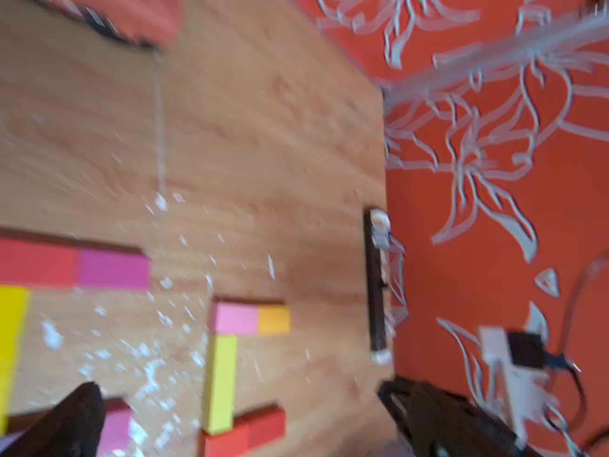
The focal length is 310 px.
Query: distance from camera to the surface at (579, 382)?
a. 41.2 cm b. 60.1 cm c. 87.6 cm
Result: b.
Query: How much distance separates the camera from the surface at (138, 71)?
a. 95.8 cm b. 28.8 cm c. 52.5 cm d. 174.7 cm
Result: b.
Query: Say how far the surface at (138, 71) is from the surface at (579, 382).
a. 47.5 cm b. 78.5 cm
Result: b.
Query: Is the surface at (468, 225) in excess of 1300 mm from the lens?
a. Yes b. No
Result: b.
